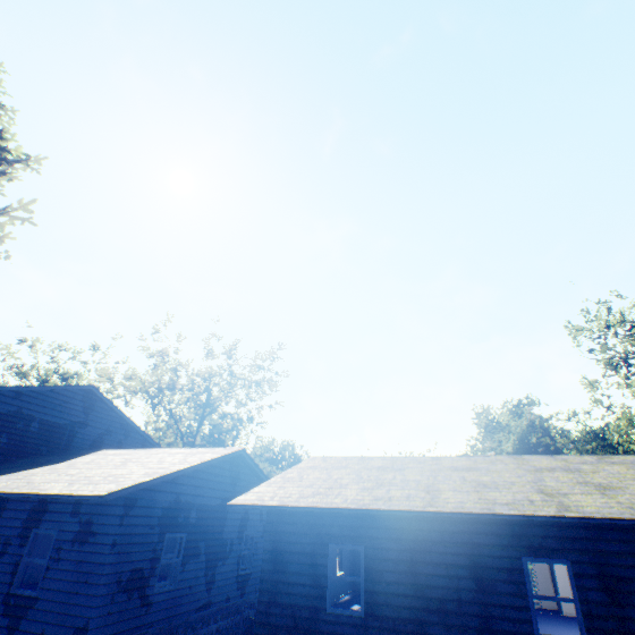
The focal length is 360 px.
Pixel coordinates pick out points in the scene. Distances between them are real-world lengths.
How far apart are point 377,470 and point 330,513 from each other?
10.5ft

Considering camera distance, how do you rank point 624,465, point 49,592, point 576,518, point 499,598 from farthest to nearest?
point 624,465 > point 49,592 > point 499,598 > point 576,518

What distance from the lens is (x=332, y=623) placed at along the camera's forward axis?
30.1ft

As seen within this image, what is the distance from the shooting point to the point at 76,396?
19.9 meters

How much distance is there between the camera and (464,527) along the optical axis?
9248 millimetres

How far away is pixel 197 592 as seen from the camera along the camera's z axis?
12.4 meters

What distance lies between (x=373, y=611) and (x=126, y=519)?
7261 millimetres

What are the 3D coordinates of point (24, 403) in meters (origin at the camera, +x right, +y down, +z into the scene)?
(-13.88, 4.17, 17.44)

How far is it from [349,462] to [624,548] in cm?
902

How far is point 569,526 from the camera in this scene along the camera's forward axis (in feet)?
28.0

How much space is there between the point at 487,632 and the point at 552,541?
2.65 m

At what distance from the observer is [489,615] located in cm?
823

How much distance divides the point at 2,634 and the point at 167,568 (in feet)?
34.5

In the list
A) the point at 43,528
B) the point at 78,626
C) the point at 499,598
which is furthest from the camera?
the point at 43,528

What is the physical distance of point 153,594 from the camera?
10728 millimetres

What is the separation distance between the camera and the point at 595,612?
7646mm

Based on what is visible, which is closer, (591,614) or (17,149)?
(591,614)

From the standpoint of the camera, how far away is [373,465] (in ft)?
45.7

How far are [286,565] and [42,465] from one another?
10749mm

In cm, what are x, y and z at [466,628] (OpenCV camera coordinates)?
(359, 750, 825)

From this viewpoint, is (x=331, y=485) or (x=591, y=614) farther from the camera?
(x=331, y=485)

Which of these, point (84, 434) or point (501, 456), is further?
point (84, 434)

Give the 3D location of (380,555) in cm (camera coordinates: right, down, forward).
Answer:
(174, 655, 958)
